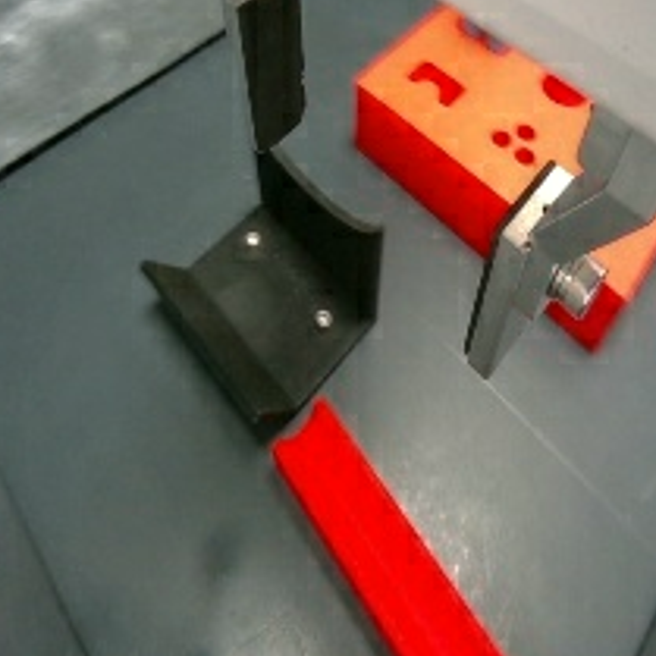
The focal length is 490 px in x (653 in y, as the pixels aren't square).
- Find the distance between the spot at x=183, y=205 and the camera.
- around 15.6 in
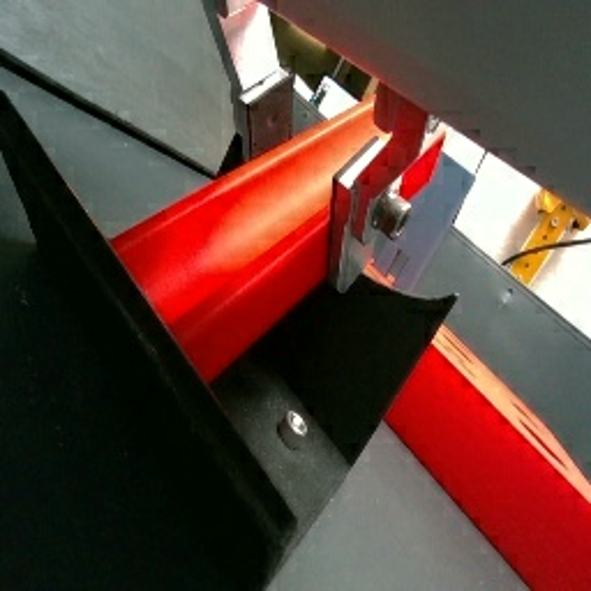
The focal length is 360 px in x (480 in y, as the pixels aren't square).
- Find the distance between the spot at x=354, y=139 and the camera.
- around 5.8 in
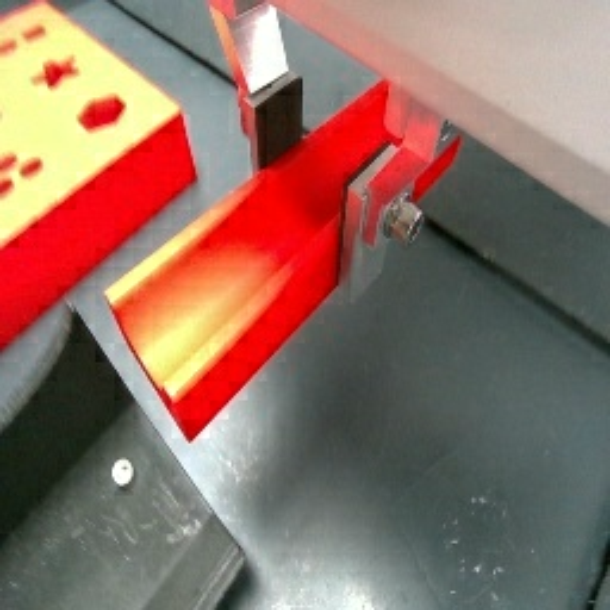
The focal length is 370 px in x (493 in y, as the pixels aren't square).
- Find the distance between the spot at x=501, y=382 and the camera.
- around 8.6 in
